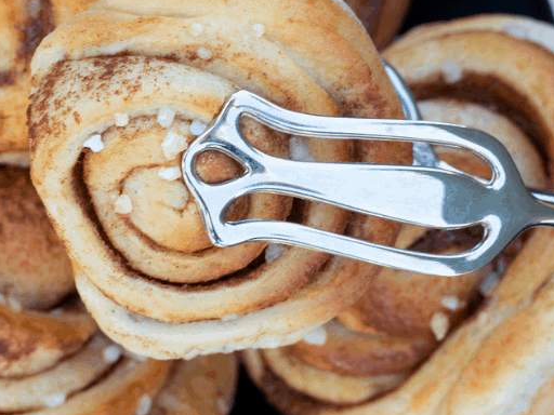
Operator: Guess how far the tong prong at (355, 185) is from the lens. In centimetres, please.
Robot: 23.4 centimetres
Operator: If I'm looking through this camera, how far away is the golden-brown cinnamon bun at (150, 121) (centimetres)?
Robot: 25.8 centimetres
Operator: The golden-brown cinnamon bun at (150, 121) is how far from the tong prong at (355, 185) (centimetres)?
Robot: 4.7 centimetres
